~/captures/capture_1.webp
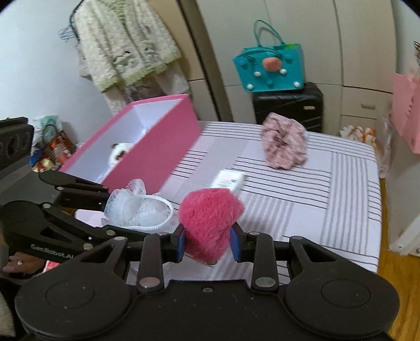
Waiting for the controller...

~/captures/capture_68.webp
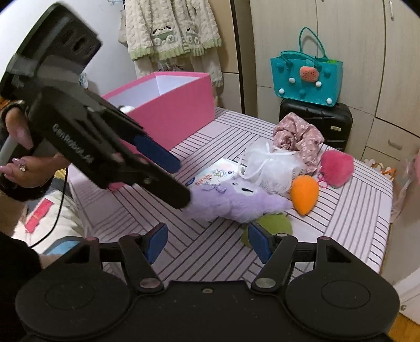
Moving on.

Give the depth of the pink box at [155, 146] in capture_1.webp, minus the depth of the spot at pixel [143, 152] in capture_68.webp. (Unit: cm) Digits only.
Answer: 15.4
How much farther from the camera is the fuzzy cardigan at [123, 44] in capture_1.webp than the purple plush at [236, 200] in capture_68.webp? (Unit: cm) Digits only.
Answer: 58.9
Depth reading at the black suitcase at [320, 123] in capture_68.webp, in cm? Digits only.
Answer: 72.5
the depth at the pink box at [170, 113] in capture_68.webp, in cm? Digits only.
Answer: 33.2
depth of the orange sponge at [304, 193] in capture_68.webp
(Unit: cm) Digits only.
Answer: 21.5
